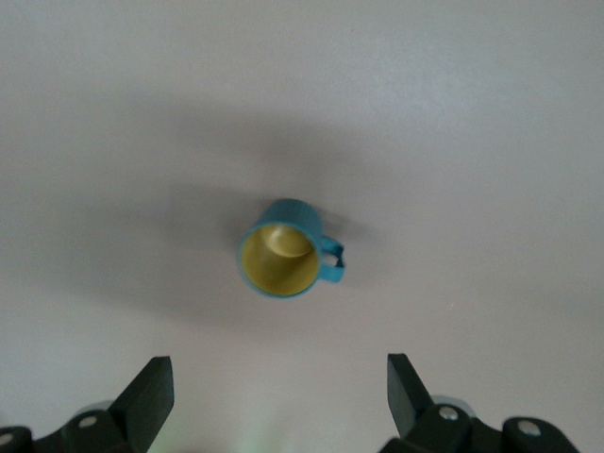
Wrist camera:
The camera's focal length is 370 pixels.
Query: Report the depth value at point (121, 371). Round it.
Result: Its depth is about 53 cm.
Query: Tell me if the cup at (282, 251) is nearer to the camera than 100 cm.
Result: Yes
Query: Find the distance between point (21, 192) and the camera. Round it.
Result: About 45 cm from the camera.
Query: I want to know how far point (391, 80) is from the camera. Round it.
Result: It's about 37 cm away.
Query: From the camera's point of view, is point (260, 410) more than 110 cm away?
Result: No
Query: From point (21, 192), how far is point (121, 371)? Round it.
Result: Roughly 28 cm.
